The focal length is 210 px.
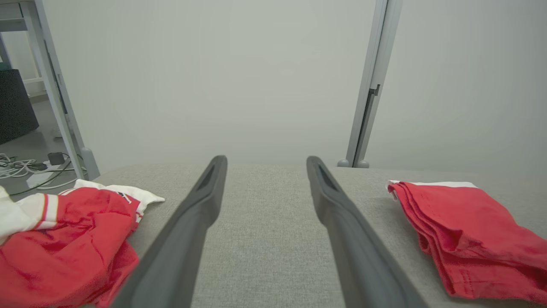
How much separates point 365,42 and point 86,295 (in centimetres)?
73.4

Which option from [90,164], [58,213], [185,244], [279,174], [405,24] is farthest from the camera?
[90,164]

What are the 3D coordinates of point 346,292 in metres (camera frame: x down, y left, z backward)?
(0.043, -0.022, -0.061)

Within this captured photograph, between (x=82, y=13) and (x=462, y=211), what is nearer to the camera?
(x=462, y=211)

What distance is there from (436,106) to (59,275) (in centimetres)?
88.3

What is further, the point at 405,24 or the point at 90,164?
the point at 90,164

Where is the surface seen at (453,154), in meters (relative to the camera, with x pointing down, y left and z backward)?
(0.019, -0.632, -0.713)

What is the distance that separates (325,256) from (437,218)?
0.128 m

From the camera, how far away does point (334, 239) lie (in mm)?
73

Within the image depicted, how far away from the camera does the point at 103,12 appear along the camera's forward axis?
579 millimetres

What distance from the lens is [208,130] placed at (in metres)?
0.722

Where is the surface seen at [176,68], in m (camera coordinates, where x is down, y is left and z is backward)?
(-0.250, 0.298, -0.640)

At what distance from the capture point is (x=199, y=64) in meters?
0.633

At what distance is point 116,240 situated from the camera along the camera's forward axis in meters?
0.201

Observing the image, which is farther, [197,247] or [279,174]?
[279,174]

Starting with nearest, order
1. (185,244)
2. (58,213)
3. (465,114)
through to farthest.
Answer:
(185,244), (58,213), (465,114)

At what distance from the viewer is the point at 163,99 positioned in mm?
682

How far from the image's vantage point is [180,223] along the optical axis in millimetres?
68

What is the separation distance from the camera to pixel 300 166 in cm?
46.0

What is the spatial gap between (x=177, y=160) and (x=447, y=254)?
0.785m

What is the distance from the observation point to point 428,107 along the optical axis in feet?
2.136

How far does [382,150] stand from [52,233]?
80.6cm

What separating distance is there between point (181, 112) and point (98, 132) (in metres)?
0.339
